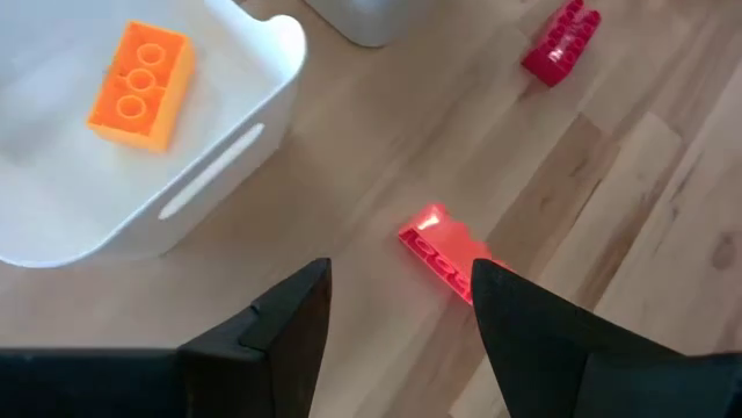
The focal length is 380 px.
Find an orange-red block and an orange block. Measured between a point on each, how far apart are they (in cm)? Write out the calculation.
Orange-red block: pixel (446, 250), depth ~ 20.5 cm
Orange block: pixel (139, 84), depth ~ 19.9 cm
Gap across the image ~ 18.8 cm
Depth gap = 20.5 - 19.9 = 0.6 cm
Distance = sqrt(gap across the image**2 + depth gap**2) = sqrt(18.8**2 + 0.6**2) = 18.8 cm
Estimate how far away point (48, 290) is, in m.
0.19
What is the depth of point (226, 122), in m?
0.22
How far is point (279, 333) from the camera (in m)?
0.06
